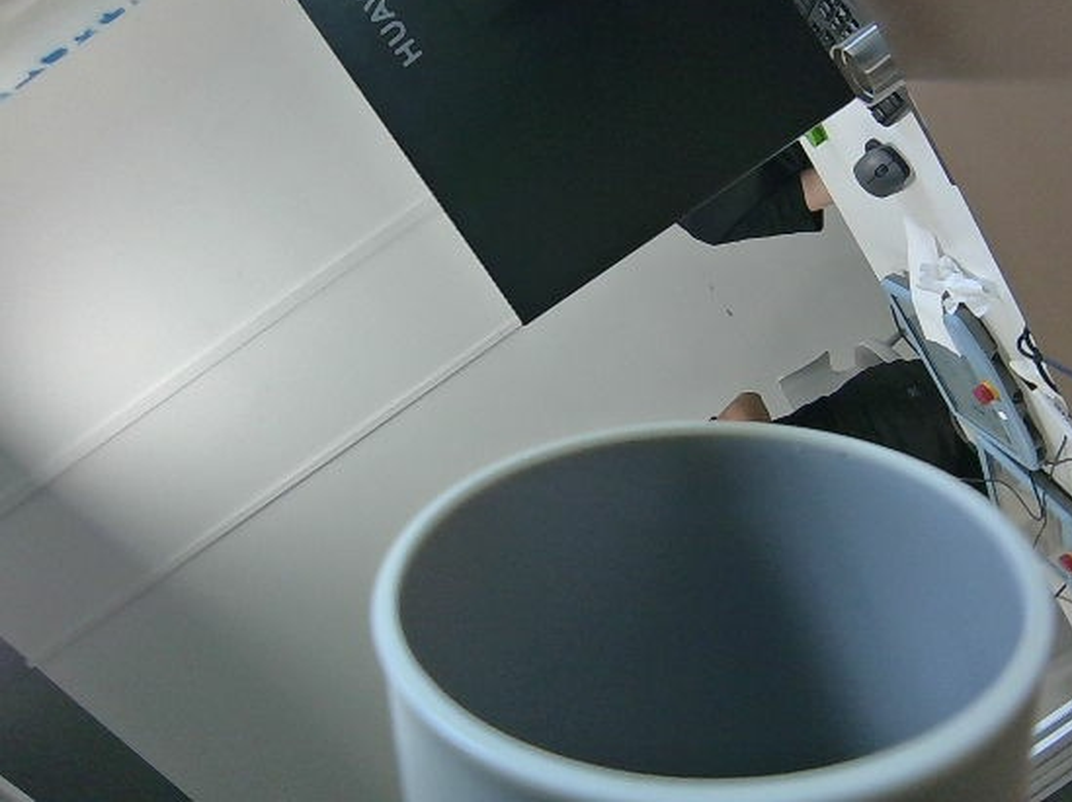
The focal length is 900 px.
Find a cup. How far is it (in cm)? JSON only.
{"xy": [727, 611], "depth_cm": 15.3}
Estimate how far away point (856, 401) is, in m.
1.98
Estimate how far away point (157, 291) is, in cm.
258.1
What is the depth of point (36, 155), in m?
2.46
